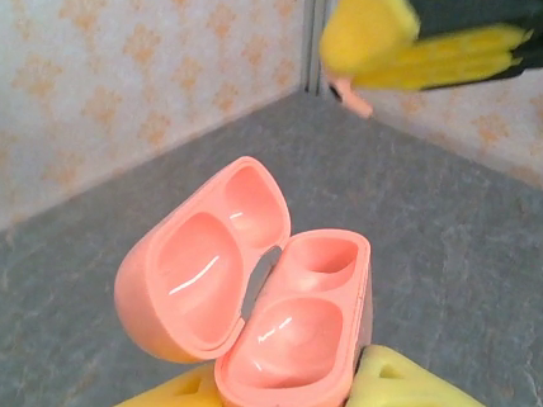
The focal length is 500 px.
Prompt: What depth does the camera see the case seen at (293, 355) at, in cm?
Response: It's about 8.0 centimetres away.

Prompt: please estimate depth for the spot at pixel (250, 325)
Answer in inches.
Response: About 3.3 inches.

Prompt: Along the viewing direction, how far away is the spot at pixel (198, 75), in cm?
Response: The depth is 74.8 centimetres.

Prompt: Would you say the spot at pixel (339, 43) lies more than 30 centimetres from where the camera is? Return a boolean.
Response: False

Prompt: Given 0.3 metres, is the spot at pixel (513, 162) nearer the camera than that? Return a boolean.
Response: False

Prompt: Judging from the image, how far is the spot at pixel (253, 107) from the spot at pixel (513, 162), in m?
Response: Best guess: 0.430 metres.

